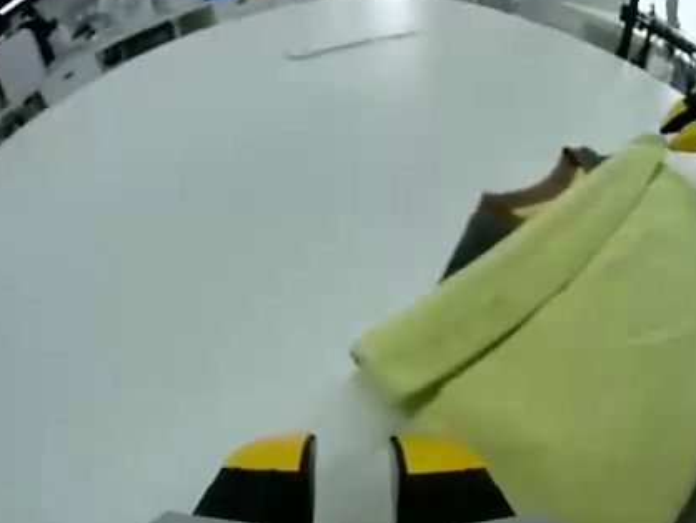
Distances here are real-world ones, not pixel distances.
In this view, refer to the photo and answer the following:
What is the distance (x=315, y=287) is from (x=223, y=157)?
167mm

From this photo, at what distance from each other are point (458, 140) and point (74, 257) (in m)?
0.33

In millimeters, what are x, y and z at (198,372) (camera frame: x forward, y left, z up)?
(157, 73, -53)

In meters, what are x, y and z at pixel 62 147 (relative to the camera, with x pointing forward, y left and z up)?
(0.392, 0.439, 0.187)

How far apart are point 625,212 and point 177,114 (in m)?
0.47

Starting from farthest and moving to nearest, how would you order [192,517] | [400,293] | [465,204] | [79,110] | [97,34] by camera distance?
[97,34]
[79,110]
[465,204]
[400,293]
[192,517]

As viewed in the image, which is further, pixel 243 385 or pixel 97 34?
pixel 97 34

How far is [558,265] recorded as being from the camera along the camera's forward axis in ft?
0.58

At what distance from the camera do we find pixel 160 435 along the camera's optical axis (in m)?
0.14

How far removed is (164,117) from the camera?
1.209ft

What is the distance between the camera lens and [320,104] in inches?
13.06

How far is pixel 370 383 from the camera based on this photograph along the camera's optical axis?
147 millimetres

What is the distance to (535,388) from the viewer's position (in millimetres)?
133

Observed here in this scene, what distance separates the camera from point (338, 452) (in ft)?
0.42

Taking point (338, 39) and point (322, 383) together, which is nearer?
point (322, 383)

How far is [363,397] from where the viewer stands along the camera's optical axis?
0.473 ft

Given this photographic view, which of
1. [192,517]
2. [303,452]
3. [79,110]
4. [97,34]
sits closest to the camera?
[192,517]

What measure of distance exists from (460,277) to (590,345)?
7.8 cm

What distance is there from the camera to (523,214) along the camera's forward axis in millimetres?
206

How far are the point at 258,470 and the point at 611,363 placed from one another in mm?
163

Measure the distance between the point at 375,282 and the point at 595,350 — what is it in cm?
12.1

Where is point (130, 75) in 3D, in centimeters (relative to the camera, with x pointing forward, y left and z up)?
(58.3, 46.8, 41.3)

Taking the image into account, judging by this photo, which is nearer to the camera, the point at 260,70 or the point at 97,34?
the point at 260,70
